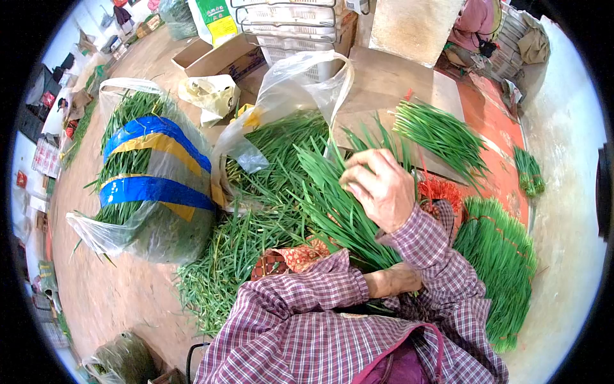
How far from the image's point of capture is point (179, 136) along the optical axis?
18.13 inches

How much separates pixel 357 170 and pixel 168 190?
1.487 feet

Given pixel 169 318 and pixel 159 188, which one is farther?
pixel 169 318

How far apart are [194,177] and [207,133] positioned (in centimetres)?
57.1

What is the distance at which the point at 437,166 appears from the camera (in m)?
0.45

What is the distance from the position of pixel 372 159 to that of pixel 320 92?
0.37 meters

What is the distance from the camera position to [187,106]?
39.68 inches

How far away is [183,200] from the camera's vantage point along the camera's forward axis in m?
0.48

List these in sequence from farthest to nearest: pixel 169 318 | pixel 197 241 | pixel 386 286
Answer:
pixel 169 318 > pixel 197 241 > pixel 386 286

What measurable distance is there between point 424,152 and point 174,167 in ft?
2.20

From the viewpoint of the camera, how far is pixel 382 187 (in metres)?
0.23

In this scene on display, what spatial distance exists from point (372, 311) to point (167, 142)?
0.62 meters

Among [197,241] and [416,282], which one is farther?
[197,241]

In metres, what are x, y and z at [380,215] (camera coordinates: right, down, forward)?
(0.090, 0.029, 0.247)

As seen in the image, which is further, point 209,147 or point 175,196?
point 209,147

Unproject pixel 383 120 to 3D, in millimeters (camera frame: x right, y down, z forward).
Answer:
(186, -192, 471)

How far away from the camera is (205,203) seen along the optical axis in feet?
2.11

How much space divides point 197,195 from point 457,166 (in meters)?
0.80

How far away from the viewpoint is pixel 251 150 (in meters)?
0.64

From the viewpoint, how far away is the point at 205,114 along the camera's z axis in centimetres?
91.3

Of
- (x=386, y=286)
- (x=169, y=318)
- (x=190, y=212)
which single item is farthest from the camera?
(x=169, y=318)

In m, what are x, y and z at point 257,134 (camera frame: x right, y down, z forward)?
(-0.221, -0.239, 0.754)

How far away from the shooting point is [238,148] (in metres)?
0.63
